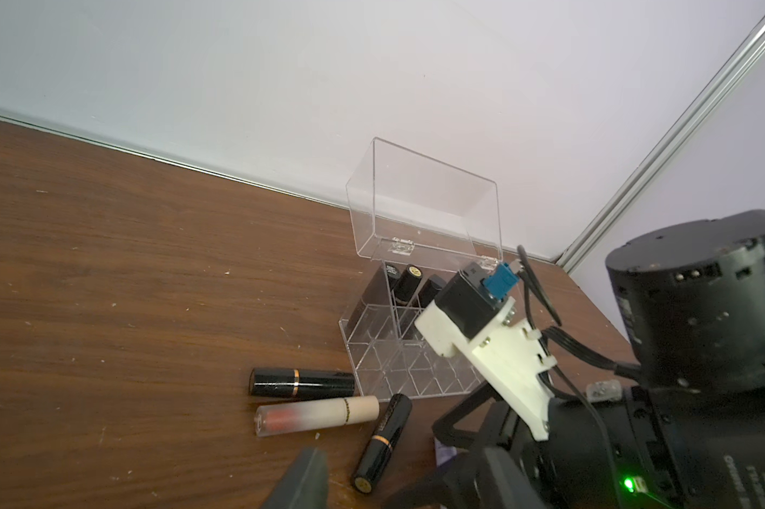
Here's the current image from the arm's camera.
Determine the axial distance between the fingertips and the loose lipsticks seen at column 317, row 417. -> Approx. 12.5 centimetres.
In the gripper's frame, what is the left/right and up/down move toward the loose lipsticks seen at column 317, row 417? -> 6.0 centimetres left, then 13.6 centimetres down.
